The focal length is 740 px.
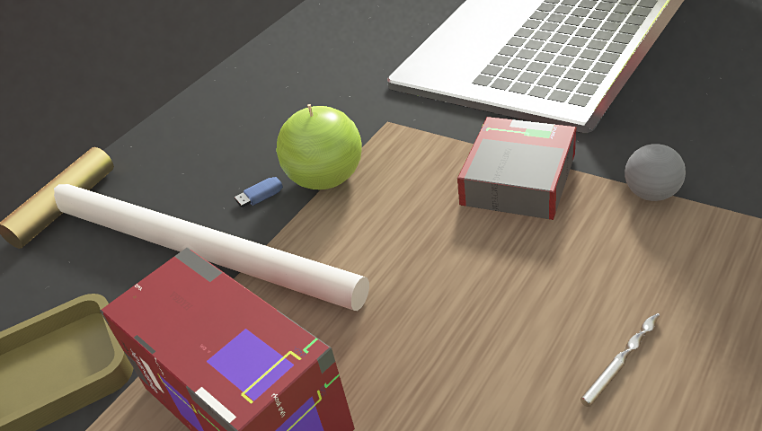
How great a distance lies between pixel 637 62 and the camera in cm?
57.3

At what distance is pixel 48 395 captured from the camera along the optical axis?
0.507m

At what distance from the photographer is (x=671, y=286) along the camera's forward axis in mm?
504

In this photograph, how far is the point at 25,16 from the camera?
3223mm

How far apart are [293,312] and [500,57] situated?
350 millimetres

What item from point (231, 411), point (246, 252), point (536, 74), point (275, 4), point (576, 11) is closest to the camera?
point (231, 411)

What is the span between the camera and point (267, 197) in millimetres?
635

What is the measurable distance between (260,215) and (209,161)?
0.102m

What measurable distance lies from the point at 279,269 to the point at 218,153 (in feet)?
0.670

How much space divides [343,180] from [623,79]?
23.7 cm

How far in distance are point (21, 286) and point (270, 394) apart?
0.316m

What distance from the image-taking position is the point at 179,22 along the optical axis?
297.3 centimetres

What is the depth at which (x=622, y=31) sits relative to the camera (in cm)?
73.6

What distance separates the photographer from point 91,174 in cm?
66.5

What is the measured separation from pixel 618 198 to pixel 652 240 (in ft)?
0.163

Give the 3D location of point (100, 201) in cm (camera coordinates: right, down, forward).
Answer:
(-23.4, -1.2, 61.9)

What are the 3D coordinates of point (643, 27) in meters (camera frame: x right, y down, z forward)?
(0.261, -0.187, 0.739)

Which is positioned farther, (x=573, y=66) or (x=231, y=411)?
(x=573, y=66)

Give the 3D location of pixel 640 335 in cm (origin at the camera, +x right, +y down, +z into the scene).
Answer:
(16.4, 7.6, 47.1)

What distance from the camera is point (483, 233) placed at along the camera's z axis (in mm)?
566

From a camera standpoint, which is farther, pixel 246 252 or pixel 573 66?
pixel 573 66

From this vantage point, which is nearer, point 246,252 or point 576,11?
point 246,252

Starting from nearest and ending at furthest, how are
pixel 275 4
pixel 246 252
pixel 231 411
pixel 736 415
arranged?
pixel 231 411, pixel 736 415, pixel 246 252, pixel 275 4
